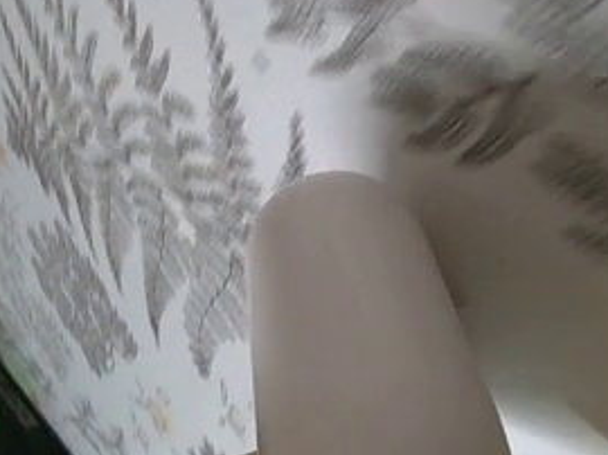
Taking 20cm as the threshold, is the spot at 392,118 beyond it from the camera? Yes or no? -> No.
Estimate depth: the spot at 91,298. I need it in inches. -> Approx. 10.2in.
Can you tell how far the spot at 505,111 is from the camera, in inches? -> Approx. 3.7in.
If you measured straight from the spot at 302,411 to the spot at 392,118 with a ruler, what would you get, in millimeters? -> Approx. 44mm.
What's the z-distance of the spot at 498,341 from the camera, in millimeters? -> Approx. 110mm.
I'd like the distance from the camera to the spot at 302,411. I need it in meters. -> Approx. 0.079m.
